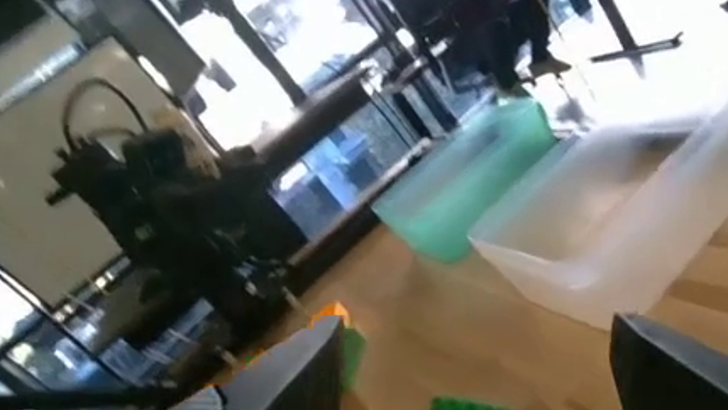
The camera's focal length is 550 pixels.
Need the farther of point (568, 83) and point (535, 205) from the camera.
point (568, 83)
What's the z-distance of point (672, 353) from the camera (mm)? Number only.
78
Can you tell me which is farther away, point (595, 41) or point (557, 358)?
point (595, 41)
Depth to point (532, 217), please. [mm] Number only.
409
